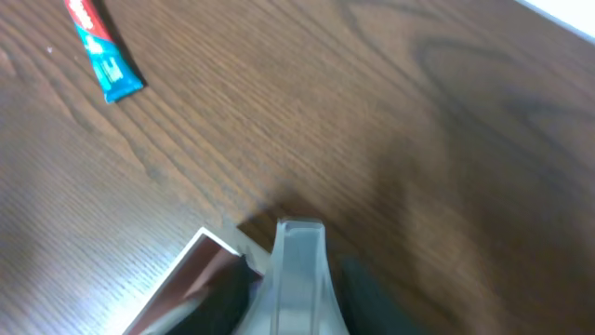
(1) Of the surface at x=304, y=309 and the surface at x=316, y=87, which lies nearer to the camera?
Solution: The surface at x=304, y=309
